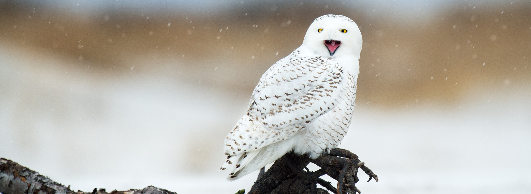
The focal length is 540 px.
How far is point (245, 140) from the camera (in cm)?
145.4
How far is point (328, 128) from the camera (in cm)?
148.4
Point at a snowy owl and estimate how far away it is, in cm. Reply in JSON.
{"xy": [300, 99], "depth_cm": 149.1}
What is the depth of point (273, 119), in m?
1.466
